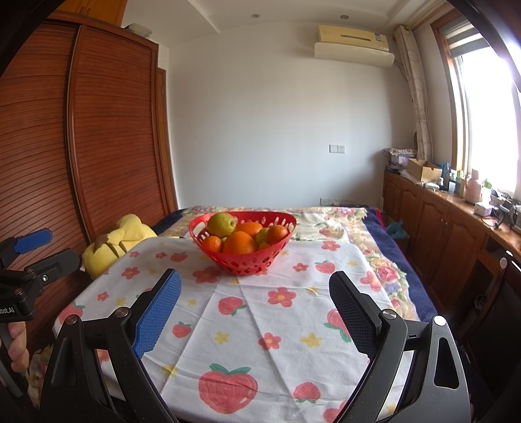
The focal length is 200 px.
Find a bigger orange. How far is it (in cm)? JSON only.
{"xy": [252, 228], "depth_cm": 48.9}
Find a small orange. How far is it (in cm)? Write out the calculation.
Position in the image: (239, 243)
Endpoints: (224, 242), (255, 242)
Size in pixels = 255 - 224 = 31 px
True size: about 6.4 cm
Depth = focal length * true size / size in pixels = 200 * 6.4 / 31 = 41.3 cm
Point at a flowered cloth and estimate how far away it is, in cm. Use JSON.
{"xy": [263, 347], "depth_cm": 25.8}
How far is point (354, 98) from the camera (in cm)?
168.4
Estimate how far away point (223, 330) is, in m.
0.292
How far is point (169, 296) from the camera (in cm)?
8.9
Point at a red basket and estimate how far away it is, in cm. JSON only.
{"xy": [252, 263], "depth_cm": 38.6}
